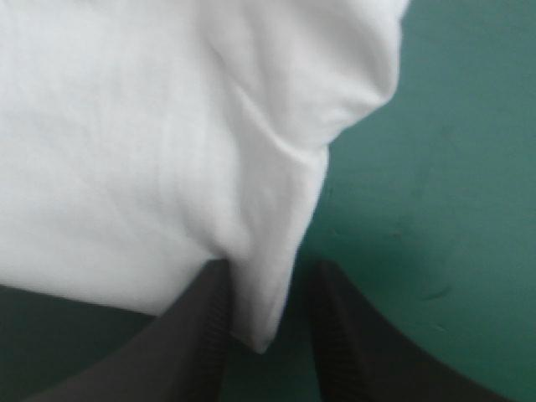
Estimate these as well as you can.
> Tell me the horizontal and vertical moves to align the end effector with the T-shirt at pixel (151,126). I need it in cm. Count right and down as positive.
(-3.2, -4.8)
> Range to the T-shirt at pixel (151,126) in cm?
11.0
